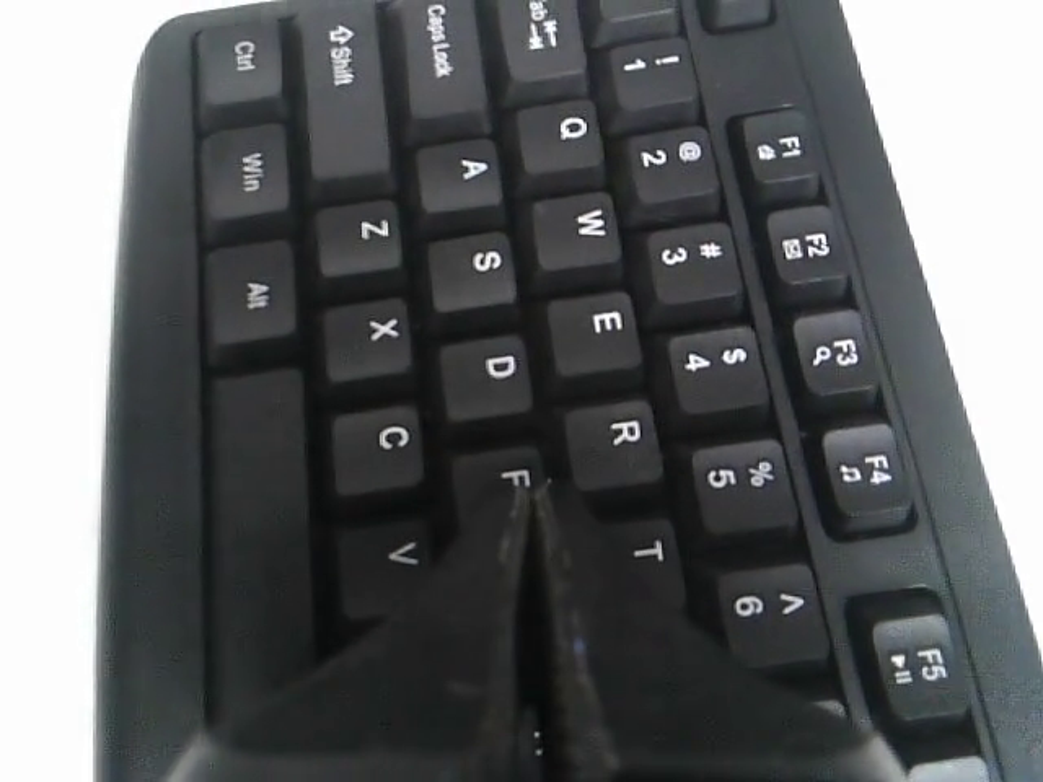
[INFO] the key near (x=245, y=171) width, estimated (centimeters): 1.7
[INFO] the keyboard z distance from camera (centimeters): 13.9
